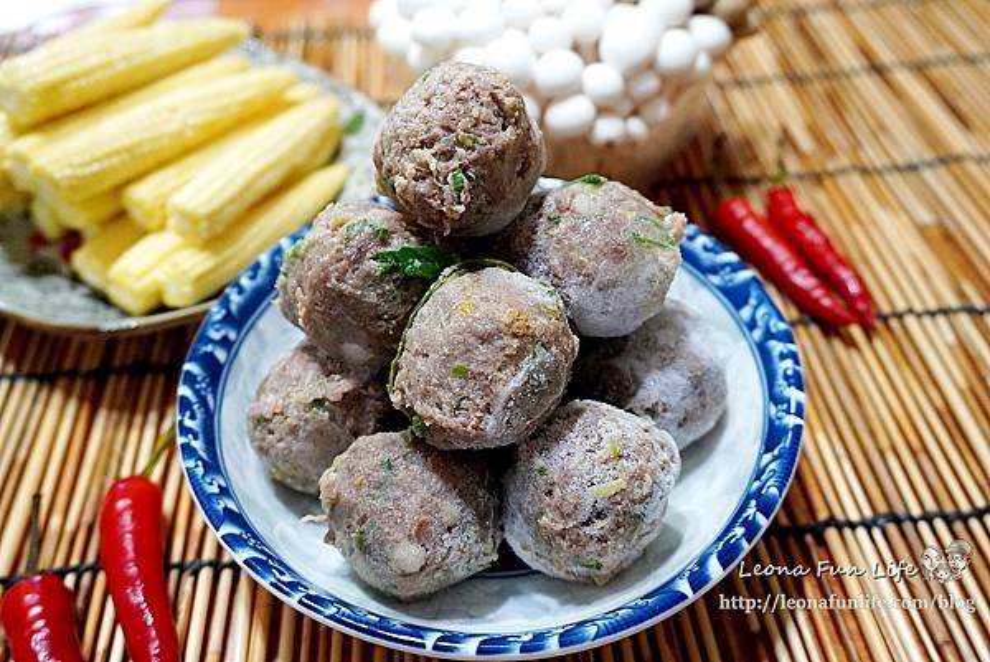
Operator: From the camera's point of view, is the meatball seen at [484, 360] or the baby corn seen at [155, 132] farther away? Answer in a sentence.
Robot: The baby corn is the more distant one.
Operator: What's the camera depth reading for the red chili pepper seen at [777, 261]? Measure in centimetres. Round it. Answer in a sentence.
Robot: I'd estimate 43 cm.
Operator: distance camera the green herb flake seen at [416, 261]
Measure in centimetres. Round it. Tell me briefly.
Robot: About 31 cm from the camera.
Operator: I need to know if the stack of meatball seen at [487, 355] is closer than 47 cm to the camera. Reply YES or NO.
Robot: YES
Operator: Pick the farther one: the point at [162, 106] or the point at [827, 47]. Tell me briefly.
Robot: Probably the point at [827, 47].
Operator: I want to know how far the point at [839, 468] is from the camera. Measure in centimetres. Round it. Answer in a sentence.
Robot: I'd estimate 37 cm.
